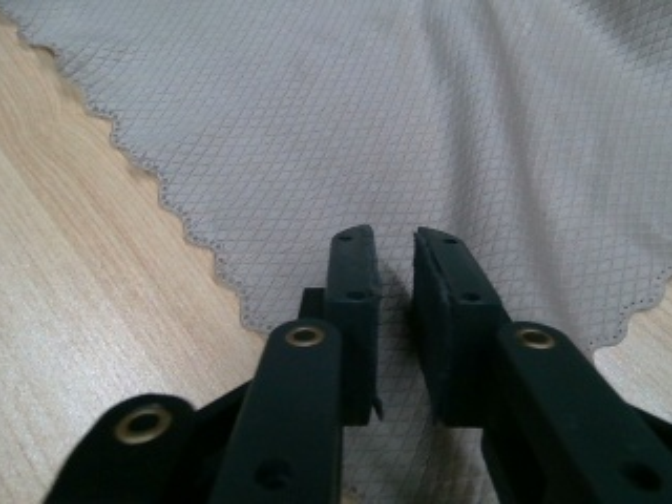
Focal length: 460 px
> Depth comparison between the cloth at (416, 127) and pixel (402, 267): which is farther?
The cloth at (416, 127), by depth.
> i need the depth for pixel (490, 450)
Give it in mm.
72 millimetres or so.
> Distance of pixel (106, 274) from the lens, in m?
0.117 metres, roughly.
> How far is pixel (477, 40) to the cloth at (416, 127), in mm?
Estimated: 43 millimetres.
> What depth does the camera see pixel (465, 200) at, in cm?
12.4 centimetres.
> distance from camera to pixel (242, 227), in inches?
4.8 inches or so.
